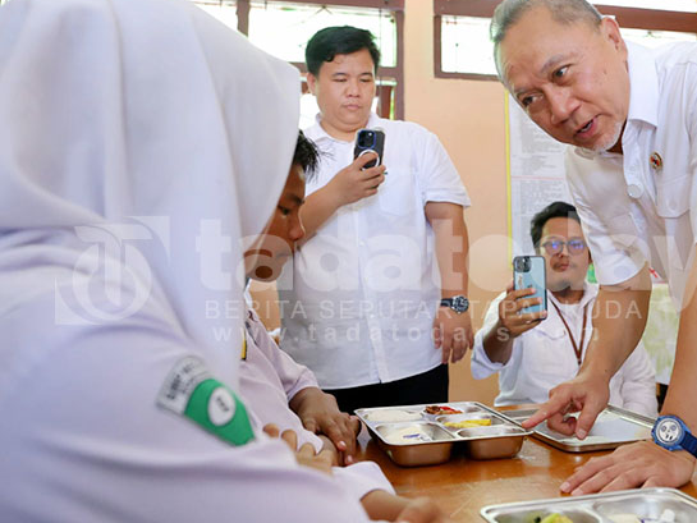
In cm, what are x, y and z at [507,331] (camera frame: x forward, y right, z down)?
(211, 53, 24)

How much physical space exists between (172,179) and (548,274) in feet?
6.87

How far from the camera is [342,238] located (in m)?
2.11

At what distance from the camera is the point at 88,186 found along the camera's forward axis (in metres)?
0.60

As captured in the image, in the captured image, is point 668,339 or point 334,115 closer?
point 334,115

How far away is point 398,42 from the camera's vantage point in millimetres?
3611

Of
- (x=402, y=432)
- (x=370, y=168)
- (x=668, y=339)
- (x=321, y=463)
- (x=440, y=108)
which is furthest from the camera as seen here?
(x=440, y=108)

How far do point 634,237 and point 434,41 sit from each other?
246 cm

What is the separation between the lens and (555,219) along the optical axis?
2.57 m

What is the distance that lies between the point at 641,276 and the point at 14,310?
139 centimetres

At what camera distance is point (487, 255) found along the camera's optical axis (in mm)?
3665

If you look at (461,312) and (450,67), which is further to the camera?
(450,67)

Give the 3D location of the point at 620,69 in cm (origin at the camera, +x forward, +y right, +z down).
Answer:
(122, 54, -38)

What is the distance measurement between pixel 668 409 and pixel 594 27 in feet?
2.41

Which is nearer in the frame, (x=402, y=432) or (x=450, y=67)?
(x=402, y=432)

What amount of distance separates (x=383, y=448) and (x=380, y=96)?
2.72m

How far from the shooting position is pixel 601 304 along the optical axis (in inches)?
59.8

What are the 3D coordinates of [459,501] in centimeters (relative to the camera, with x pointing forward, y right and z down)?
(91, 16, 35)

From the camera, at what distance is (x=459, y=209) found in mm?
2261

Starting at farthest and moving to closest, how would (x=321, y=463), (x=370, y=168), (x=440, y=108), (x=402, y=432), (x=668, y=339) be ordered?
1. (x=440, y=108)
2. (x=668, y=339)
3. (x=370, y=168)
4. (x=402, y=432)
5. (x=321, y=463)

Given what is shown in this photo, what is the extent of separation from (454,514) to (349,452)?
0.37 m

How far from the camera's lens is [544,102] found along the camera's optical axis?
4.05 feet

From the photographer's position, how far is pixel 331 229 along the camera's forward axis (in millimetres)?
2114
